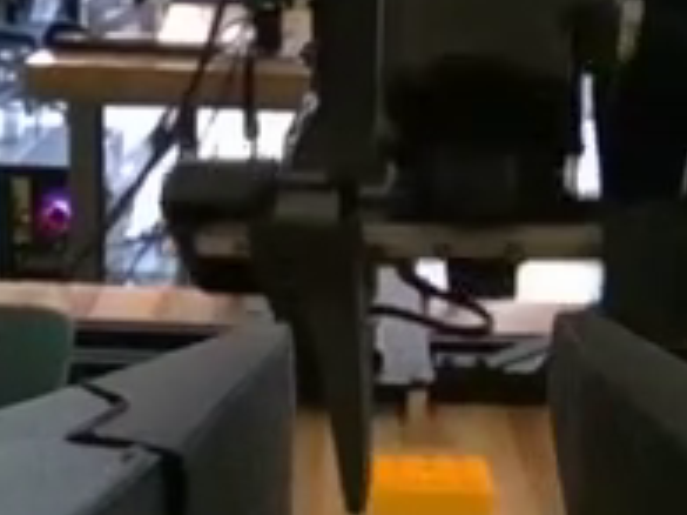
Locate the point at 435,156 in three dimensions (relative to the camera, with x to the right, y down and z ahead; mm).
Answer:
(25, -29, 321)

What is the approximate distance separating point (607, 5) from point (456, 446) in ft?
1.350

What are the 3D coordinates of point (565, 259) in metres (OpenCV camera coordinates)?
(0.063, 0.000, 0.329)

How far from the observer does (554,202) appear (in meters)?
0.324

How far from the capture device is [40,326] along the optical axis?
24.43 inches

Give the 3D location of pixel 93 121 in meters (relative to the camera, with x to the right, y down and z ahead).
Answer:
(-0.428, -0.233, 1.926)

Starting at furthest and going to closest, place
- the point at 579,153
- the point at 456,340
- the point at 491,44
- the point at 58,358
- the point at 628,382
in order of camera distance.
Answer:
the point at 456,340 → the point at 58,358 → the point at 579,153 → the point at 491,44 → the point at 628,382

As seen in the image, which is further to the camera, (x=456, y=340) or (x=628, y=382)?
(x=456, y=340)

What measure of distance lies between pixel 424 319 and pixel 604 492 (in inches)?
26.17

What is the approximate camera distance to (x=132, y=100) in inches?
72.86

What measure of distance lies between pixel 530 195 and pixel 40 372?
0.376 meters

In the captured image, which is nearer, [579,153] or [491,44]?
[491,44]

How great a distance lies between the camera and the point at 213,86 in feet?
6.193

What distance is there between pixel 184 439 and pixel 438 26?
0.229m

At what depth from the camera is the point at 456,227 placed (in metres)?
0.328

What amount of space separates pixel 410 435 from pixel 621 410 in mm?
598

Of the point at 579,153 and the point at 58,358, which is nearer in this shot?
the point at 579,153

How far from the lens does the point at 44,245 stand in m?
2.556

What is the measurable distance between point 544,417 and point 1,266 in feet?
6.837

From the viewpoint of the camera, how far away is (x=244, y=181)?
0.327 metres

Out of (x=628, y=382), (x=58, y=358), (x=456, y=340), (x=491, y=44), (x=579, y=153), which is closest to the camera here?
(x=628, y=382)

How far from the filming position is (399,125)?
1.041 feet

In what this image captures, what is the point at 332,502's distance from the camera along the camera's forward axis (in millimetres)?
603
